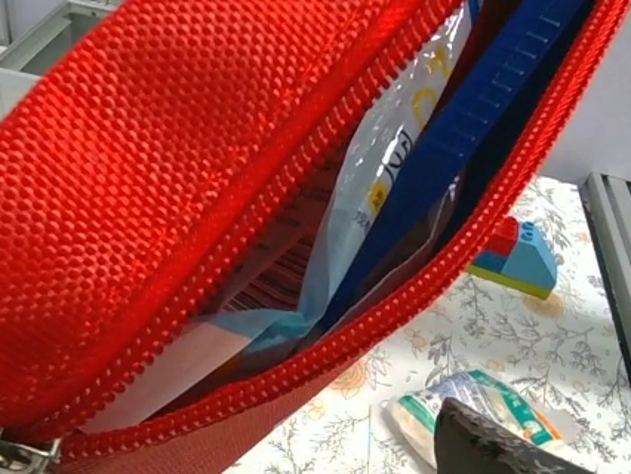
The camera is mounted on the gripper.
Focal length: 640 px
Operator: Left or right: which way must the jaws travel to line up with the red first-aid pouch? Format: JSON
Robot: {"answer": "left"}
